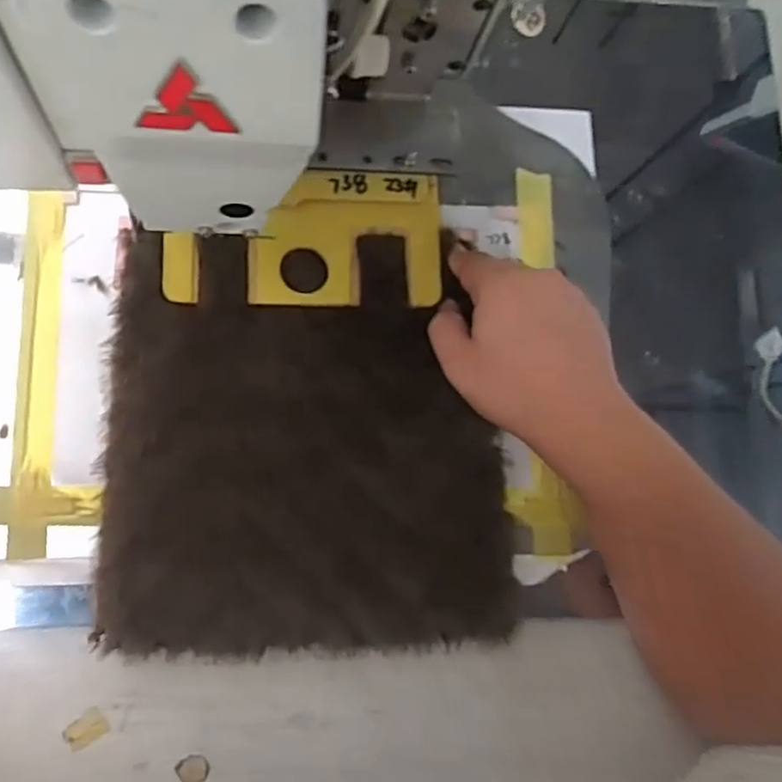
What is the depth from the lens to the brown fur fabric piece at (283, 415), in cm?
41.1
